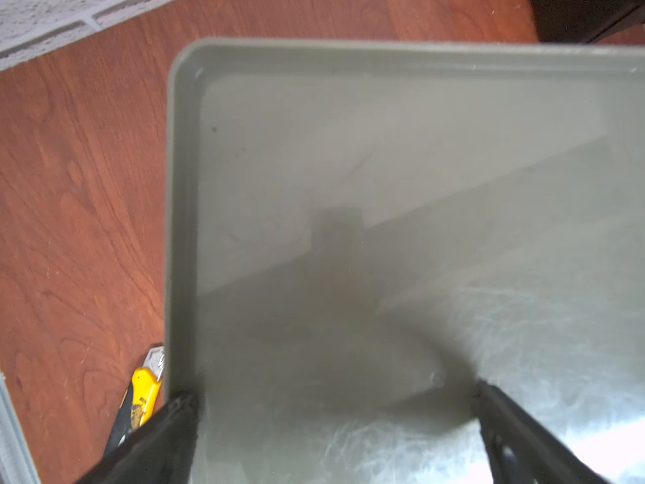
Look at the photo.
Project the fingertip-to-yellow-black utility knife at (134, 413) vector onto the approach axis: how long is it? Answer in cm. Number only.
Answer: 12.4
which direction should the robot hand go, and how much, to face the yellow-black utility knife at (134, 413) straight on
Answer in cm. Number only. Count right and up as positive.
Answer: (-20.8, -19.7)
